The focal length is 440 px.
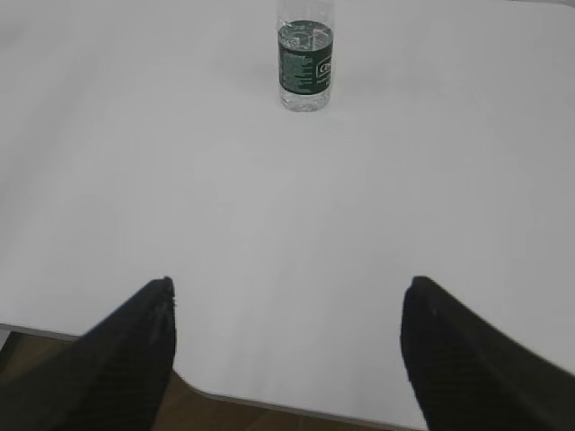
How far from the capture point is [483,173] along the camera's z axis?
1.455ft

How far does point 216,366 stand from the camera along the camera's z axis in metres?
0.332

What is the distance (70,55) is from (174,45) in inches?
5.28

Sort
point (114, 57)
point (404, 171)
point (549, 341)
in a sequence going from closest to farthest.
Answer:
point (549, 341) → point (404, 171) → point (114, 57)

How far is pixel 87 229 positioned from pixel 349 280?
0.244 m

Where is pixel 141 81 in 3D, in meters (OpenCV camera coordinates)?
(-0.181, -0.144, 0.544)

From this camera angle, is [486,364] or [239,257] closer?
[486,364]

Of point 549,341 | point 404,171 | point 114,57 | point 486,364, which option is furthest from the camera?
point 114,57

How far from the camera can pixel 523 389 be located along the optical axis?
69mm

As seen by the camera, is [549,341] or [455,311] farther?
[549,341]

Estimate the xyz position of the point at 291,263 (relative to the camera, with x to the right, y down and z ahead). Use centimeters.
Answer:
(0.2, 5.7, 38.4)

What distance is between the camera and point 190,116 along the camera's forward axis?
503mm

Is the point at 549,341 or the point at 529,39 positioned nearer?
the point at 549,341

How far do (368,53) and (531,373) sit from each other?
0.549 metres

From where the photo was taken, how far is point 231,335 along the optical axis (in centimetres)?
34.6

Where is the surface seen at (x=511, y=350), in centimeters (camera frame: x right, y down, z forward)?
(3.9, 2.7, 7.9)

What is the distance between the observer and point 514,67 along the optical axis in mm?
547

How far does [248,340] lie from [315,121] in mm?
257

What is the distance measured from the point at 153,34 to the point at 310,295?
0.437 metres

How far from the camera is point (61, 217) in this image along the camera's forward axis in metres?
0.419

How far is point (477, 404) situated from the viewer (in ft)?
0.258

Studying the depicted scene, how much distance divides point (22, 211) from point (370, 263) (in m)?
0.331

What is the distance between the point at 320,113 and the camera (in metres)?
0.504
